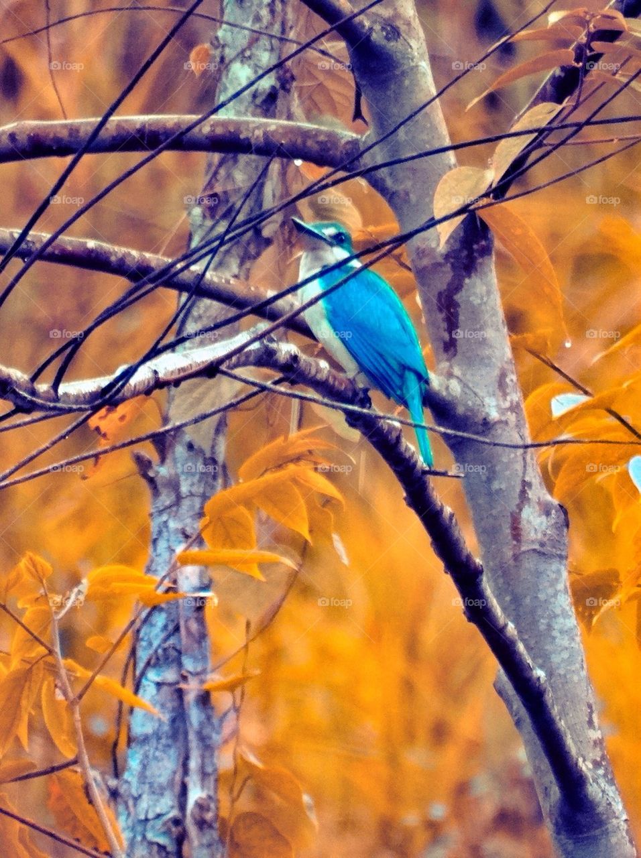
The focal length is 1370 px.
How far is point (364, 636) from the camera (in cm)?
120.5
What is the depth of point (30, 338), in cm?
138.8
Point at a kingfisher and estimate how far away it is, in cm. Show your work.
Pixel: (362, 322)
Opposite edges: (295, 217), (432, 462)
Span in pixels = sqrt((432 - 295)^2 + (462 - 217)^2) = 281 px
True span: about 25.0 cm
Distance = focal length * true span / span in pixels = 1370 * 25.0 / 281 = 121.9 cm
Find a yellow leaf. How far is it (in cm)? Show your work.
Pixel: (526, 254)
Opposite edges: (493, 206), (567, 334)
Span in pixels = sqrt((567 - 493)^2 + (334 - 206)^2) = 148 px
True span: about 10.1 cm
Distance = focal length * true span / span in pixels = 1370 * 10.1 / 148 = 93.5 cm
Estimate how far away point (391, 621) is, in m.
1.212
